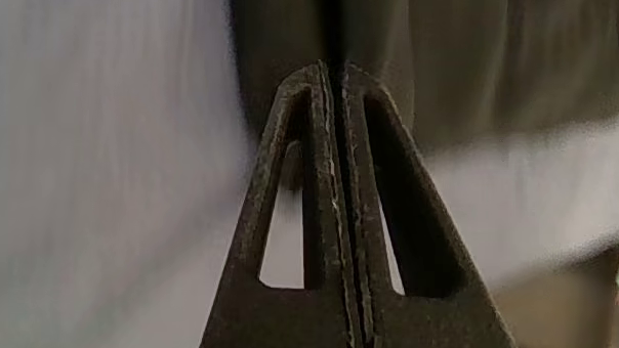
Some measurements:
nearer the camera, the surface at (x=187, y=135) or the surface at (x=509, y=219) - The surface at (x=187, y=135).
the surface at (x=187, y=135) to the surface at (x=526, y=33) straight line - 252 mm.
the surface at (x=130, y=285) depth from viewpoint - 260 mm.
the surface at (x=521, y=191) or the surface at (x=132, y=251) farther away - The surface at (x=521, y=191).
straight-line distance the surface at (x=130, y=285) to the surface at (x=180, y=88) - 79 mm.
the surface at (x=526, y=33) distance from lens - 418 mm.
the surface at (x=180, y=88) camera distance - 256 mm.
